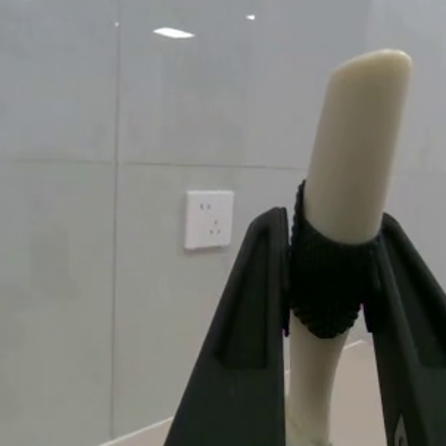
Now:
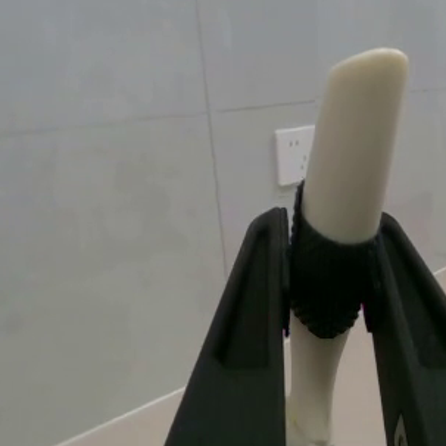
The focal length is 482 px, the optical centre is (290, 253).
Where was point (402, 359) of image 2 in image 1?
on the gripper
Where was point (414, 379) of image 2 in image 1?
on the gripper
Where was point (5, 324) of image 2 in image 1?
out of view
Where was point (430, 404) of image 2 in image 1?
on the gripper
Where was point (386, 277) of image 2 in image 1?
on the gripper
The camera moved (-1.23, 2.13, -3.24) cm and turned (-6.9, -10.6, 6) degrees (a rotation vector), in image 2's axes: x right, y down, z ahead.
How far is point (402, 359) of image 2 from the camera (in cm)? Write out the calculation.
In image 1: it moves with the camera, so can't triangulate
Depth by eye: about 7.7 cm
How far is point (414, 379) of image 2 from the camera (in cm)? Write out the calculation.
In image 1: it moves with the camera, so can't triangulate
Depth by eye: about 7.3 cm
